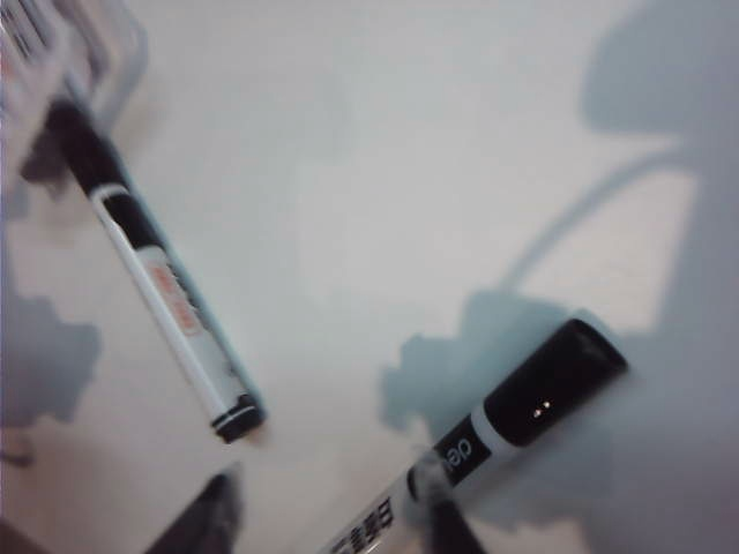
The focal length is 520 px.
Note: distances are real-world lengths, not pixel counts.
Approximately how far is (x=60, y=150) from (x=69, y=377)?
0.374 feet

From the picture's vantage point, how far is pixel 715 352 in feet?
0.379

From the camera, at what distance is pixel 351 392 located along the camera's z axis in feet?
0.561

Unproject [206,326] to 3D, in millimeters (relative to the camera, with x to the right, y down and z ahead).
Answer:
(-65, 19, 201)

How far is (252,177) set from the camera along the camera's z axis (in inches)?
7.33

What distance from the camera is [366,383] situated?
0.168 meters

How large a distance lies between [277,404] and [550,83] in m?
0.136

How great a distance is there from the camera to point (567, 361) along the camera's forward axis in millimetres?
123

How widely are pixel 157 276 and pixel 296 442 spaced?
0.083m

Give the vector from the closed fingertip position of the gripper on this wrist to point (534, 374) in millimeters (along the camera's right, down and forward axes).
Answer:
(47, -13, 33)

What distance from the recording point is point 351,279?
0.167 meters

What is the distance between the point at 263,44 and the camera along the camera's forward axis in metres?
0.178

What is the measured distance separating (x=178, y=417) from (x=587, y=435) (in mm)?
164

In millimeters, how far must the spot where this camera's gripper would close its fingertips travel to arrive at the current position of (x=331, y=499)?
93

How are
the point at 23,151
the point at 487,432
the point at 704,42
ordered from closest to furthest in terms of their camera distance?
the point at 704,42 < the point at 487,432 < the point at 23,151

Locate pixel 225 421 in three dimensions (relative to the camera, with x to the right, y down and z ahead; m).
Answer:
(-0.052, 0.051, 0.183)

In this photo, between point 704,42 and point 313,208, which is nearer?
point 704,42

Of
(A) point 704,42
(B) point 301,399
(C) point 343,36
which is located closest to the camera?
(A) point 704,42

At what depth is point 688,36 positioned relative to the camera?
11.3cm

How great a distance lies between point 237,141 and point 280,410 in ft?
0.321

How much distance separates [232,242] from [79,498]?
0.603 feet

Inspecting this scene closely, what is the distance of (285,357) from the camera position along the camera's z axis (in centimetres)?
18.5

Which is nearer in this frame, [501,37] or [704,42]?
[704,42]

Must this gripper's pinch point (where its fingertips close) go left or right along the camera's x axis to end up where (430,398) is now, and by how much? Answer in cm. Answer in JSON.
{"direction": "right", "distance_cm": 2.5}

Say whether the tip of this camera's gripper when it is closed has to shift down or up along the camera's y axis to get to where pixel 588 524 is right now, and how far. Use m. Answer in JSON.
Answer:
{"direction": "down", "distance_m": 0.026}

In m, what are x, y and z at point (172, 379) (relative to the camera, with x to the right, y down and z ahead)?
(-0.085, 0.044, 0.221)
